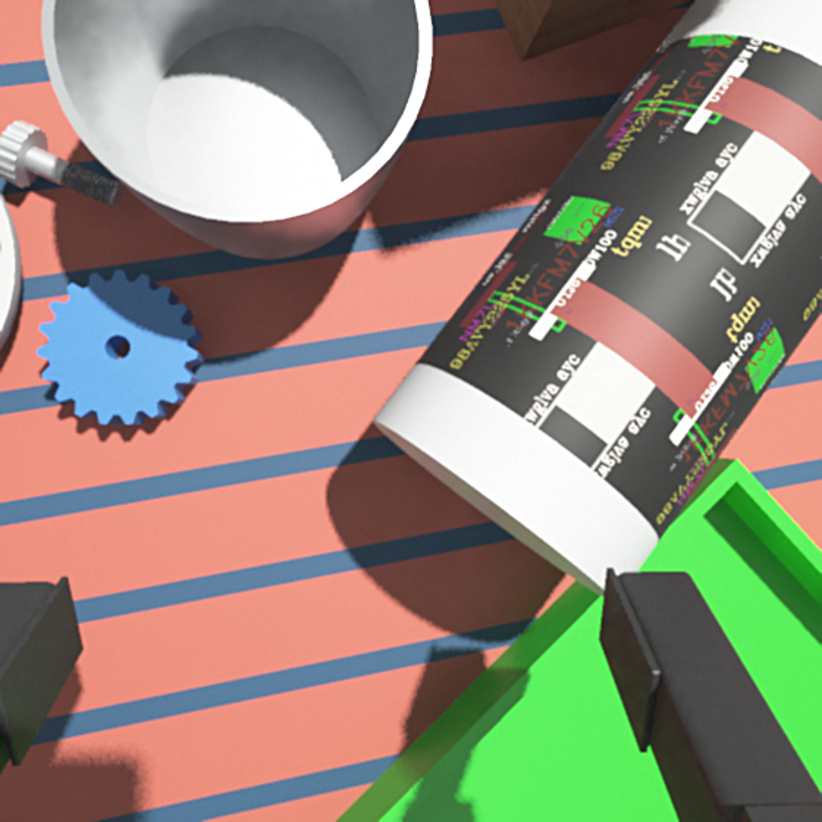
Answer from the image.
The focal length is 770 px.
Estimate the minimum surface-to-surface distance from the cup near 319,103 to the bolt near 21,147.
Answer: 5 millimeters
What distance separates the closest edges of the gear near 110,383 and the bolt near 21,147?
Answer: 16 millimeters
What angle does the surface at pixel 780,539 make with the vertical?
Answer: 1 deg
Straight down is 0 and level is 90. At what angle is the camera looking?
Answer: 6 deg
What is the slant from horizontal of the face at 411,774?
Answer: 90 deg
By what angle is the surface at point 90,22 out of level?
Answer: 86 deg
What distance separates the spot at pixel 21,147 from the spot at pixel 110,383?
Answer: 57 millimeters
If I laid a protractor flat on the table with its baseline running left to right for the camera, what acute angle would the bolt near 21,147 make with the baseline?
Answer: 23 deg
